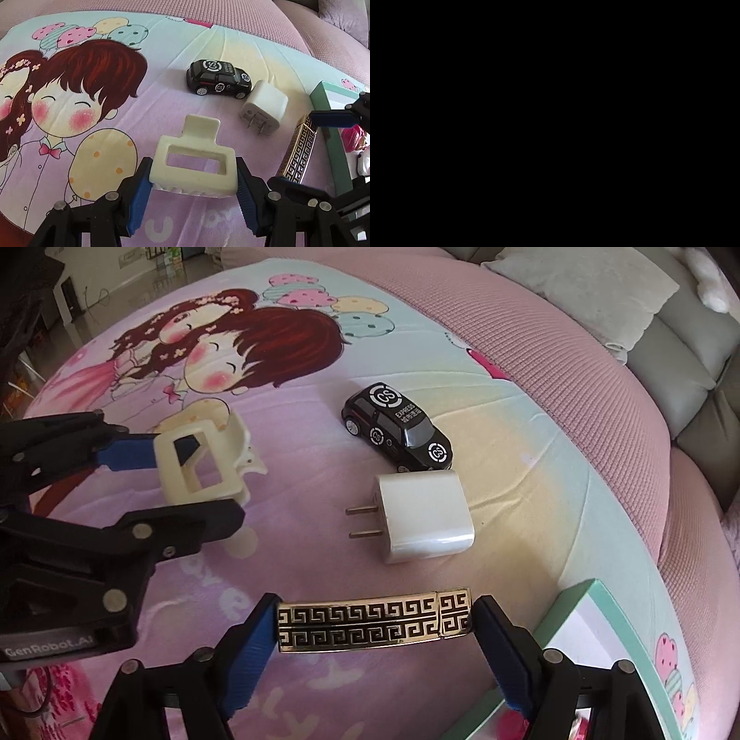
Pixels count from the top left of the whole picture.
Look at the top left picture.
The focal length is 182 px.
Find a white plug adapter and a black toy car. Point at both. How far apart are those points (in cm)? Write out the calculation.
White plug adapter: pixel (264, 107), depth ≈ 16.2 cm
Black toy car: pixel (218, 78), depth ≈ 17.6 cm
Difference in the image plane ≈ 5.1 cm
Depth difference = 17.6 - 16.2 = 1.4 cm
Total distance = √(difference in the image plane² + depth difference²) = √(5.1² + 1.4²) = 5.3 cm
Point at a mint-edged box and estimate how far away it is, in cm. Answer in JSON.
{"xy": [336, 151], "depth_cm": 15.3}
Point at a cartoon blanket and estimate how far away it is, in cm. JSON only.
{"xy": [73, 118], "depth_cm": 14.7}
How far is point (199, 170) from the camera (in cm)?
14.4
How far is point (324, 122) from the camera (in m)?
0.149
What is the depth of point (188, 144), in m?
0.112
